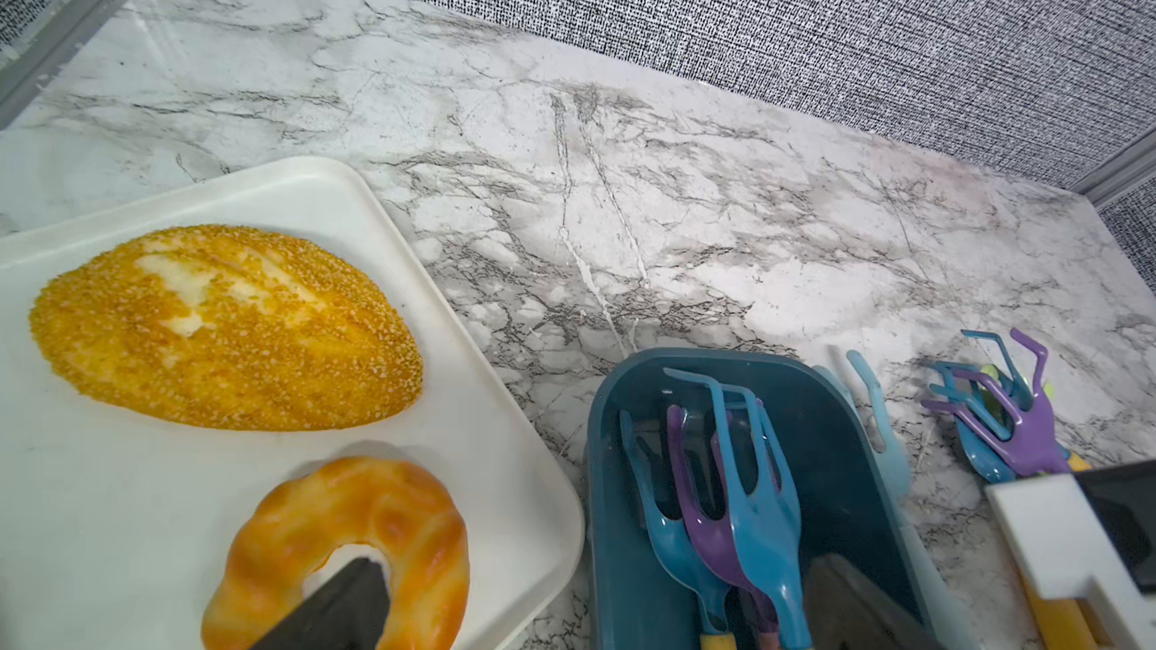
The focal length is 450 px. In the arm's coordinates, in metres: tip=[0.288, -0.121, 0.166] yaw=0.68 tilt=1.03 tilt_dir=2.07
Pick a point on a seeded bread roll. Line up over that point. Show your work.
Seeded bread roll: at (217, 327)
Spot straight below the gripper: (502, 595)
Offset right in the image ≈ -0.139 m
Offset up in the image ≈ 0.095 m
Image right, in the arm's axes = (cos(yaw), sin(yaw)) = (cos(0.68), sin(0.68)) = (0.778, 0.629)
Image up, in the arm's axes = (-sin(yaw), cos(yaw)) = (-0.629, 0.778)
Move = offset right × image right + offset up × image up = -0.139 × (0.778, 0.629) + 0.095 × (-0.629, 0.778) = (-0.168, -0.014) m
Goal = tip + move = (0.288, -0.121) + (-0.168, -0.014) = (0.120, -0.135) m
Distance to move = √((-0.168)² + (-0.014)²) = 0.169 m
Lined up already (within 0.02 m)? 0.169 ≥ 0.02, so no
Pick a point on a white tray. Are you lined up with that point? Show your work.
White tray: at (93, 502)
Spot straight below the gripper: (502, 595)
Offset right in the image ≈ -0.185 m
Offset up in the image ≈ 0.034 m
Image right, in the arm's axes = (cos(yaw), sin(yaw)) = (cos(0.68), sin(0.68)) = (0.778, 0.629)
Image up, in the arm's axes = (-sin(yaw), cos(yaw)) = (-0.629, 0.778)
Move = offset right × image right + offset up × image up = -0.185 × (0.778, 0.629) + 0.034 × (-0.629, 0.778) = (-0.165, -0.090) m
Goal = tip + move = (0.288, -0.121) + (-0.165, -0.090) = (0.123, -0.211) m
Distance to move = √((-0.165)² + (-0.090)²) = 0.188 m
Lined up (within 0.02 m)? 0.188 ≥ 0.02, so no
